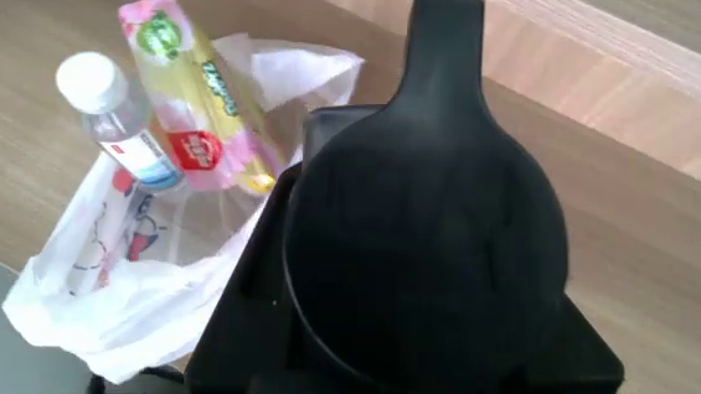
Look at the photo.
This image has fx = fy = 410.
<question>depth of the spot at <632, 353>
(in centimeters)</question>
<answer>Somewhere near 44.7 cm.</answer>
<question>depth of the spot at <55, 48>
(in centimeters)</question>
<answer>Somewhere near 46.1 cm.</answer>
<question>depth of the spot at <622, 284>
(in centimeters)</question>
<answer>Somewhere near 46.9 cm.</answer>
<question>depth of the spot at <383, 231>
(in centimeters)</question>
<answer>Somewhere near 6.3 cm.</answer>
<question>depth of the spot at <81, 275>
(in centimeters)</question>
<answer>Somewhere near 37.4 cm.</answer>
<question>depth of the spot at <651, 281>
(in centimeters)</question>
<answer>Somewhere near 47.4 cm.</answer>
